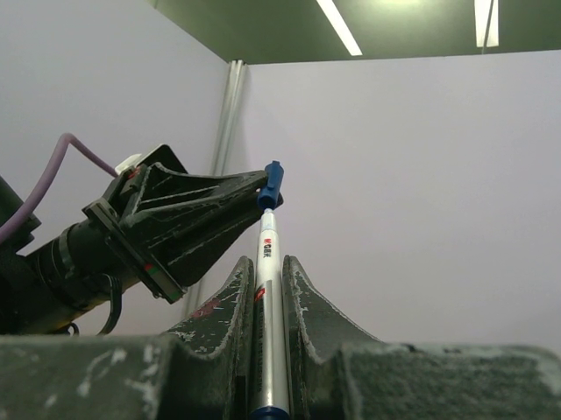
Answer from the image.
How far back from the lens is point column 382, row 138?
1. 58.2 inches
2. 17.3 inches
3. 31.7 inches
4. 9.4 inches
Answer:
3
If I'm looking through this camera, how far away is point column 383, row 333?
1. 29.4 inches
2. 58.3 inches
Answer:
1
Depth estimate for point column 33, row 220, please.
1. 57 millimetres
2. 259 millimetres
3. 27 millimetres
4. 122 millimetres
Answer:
2
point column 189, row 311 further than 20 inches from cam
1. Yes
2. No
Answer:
1
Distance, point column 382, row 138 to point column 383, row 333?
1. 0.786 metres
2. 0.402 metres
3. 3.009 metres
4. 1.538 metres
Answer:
2
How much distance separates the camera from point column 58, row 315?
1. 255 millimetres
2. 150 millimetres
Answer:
1
